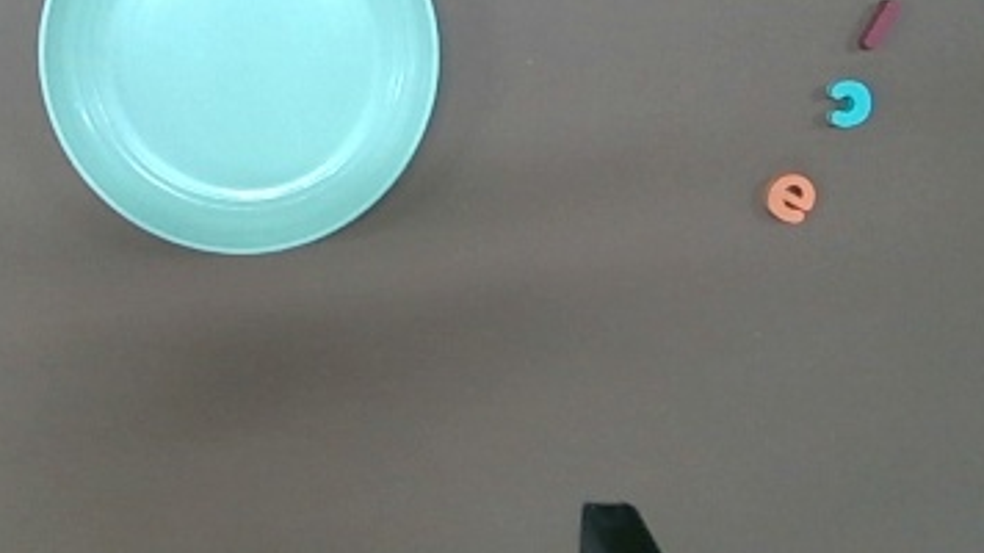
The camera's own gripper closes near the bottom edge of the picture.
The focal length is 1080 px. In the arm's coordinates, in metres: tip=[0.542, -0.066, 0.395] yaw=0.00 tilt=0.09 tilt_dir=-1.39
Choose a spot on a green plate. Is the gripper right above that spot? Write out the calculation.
Green plate: at (236, 42)
Where the gripper would land: (302, 108)
Gap right in the image ≈ -0.033 m
Gap up in the image ≈ 0.034 m
Image right, in the arm's axes = (cos(yaw), sin(yaw)) = (cos(0.00), sin(0.00)) = (1.000, 0.000)
Image up, in the arm's axes = (-sin(yaw), cos(yaw)) = (0.000, 1.000)
Move = gap right * image right + gap up * image up = -0.033 * (1.000, 0.000) + 0.034 * (0.000, 1.000) = (-0.033, 0.034) m
Goal = tip + move = (0.542, -0.066) + (-0.033, 0.034) = (0.509, -0.032) m
Length of the move = sqrt((-0.033)^2 + 0.034^2) = 0.047 m
Lined up (within 0.02 m)? 0.047 >= 0.02, so no
